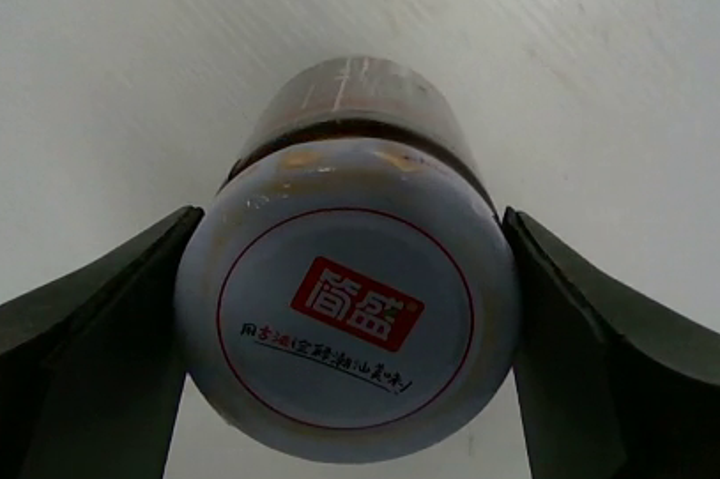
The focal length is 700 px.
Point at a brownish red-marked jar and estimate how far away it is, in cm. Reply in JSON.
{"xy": [351, 310], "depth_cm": 11.8}
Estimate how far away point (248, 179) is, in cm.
11.7
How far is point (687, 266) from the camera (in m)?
0.270
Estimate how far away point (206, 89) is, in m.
0.262
